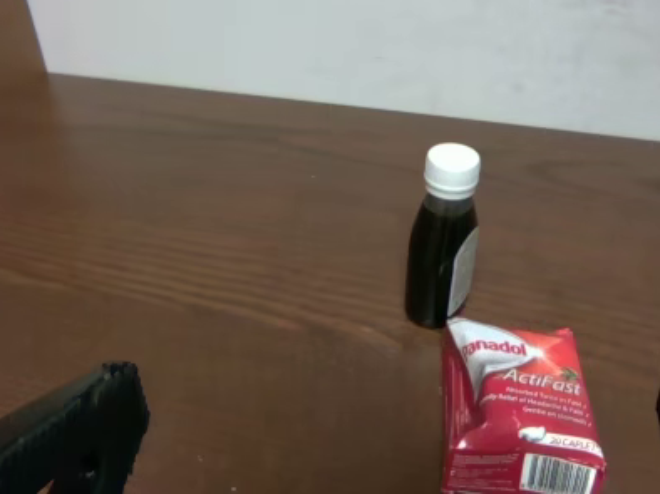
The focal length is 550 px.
**How much space is there between your fingertips and the white cap? Answer in centimeters. Just the number.**
20.9

**How far sideways, vertically and forward or back is the packet from the tool tip? Answer in centimeters. Just the number. Count right and down and forward as positive.**
[5.9, 12.7, 9.6]

**Along the approach axis, how far is the bottle ahead of the jaws? Answer in centimeters. Just the number.**
19.6

**How far laterally do the gripper fingers have to travel to be aligned with the bottle? Answer in centimeters. Just the number. Positive means right.**
3.1

